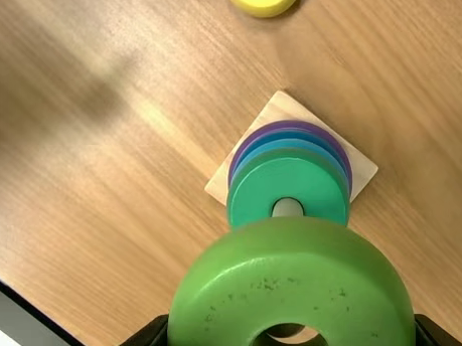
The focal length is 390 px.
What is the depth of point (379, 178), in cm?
27.8
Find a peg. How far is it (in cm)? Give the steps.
Pixel: (288, 208)
Edge pixels: (273, 207), (302, 207)
Size in pixels = 302 - 273 = 29 px
True size ~ 1.3 cm
Distance = focal length * true size / size in pixels = 390 * 1.3 / 29 = 17.5 cm
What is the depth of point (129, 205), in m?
0.283
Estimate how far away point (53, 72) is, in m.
0.260
